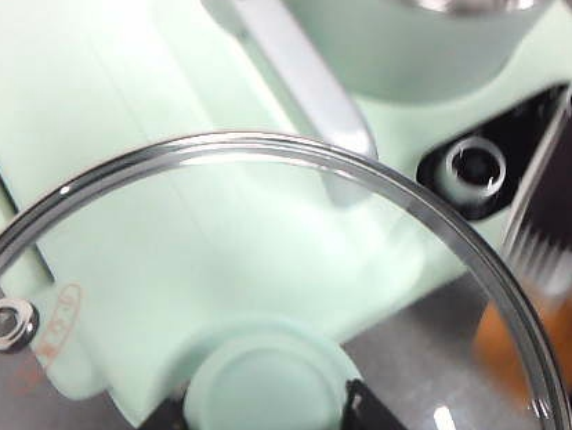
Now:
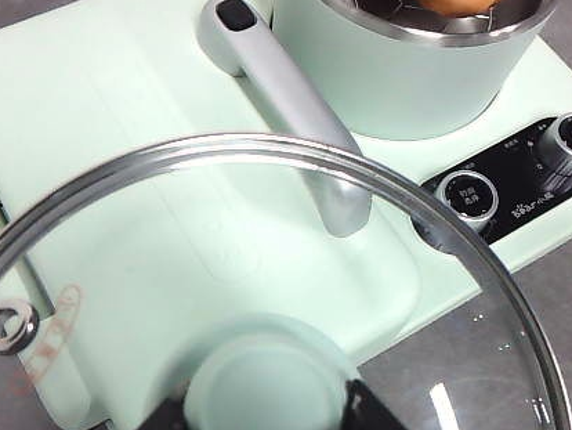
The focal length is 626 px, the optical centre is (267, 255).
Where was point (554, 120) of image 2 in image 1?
[566, 89]
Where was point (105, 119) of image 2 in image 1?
[103, 82]
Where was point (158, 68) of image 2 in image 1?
[157, 26]
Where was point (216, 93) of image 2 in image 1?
[218, 55]
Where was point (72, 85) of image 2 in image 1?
[68, 43]
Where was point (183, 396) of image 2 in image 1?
on the gripper
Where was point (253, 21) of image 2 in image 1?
out of view
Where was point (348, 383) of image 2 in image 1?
on the gripper
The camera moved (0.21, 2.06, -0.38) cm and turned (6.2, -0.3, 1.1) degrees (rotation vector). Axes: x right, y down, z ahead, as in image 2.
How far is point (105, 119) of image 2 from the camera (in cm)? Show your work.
Same point in image 1: (103, 82)
Lens distortion: small
Corrected for the turn = (103, 82) rotated by (-6.2, 0.3, -1.1) degrees = (108, 156)
Shift in y = 156 - 119 = 37 px
Pixels from centre = 156 - 255 = -99 px
Depth = (focal length * move down - pixels from centre * move ahead) / shift = (626 * 2.06 - (-99) * (-0.38)) / 37 = (1289.56 - 37.62) / 37 = 1251.94 / 37 = 33.8 cm
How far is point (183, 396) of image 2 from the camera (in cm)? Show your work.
Same point in image 1: it moves with the camera, so can't triangulate
Estimated depth ≈ 11.2 cm
